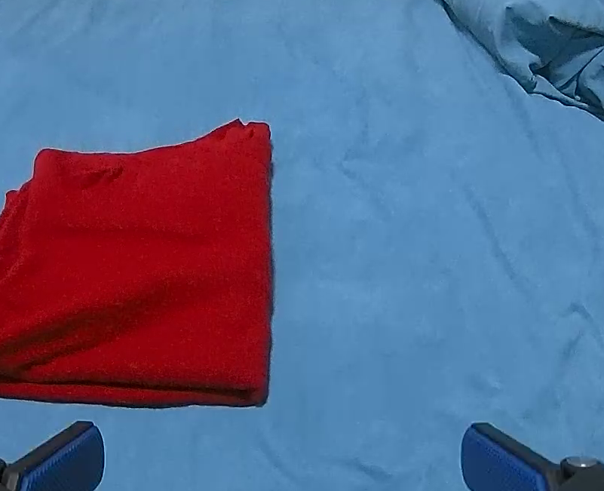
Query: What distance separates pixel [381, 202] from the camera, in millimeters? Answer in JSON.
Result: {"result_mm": 510}
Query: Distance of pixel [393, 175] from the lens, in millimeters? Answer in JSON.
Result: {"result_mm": 554}
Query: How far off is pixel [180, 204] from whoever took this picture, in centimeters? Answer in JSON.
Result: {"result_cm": 45.5}
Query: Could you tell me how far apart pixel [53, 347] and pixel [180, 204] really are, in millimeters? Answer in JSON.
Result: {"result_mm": 170}
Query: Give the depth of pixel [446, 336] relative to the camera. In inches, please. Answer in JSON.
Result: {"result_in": 15.0}
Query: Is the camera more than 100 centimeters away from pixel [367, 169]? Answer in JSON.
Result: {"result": false}
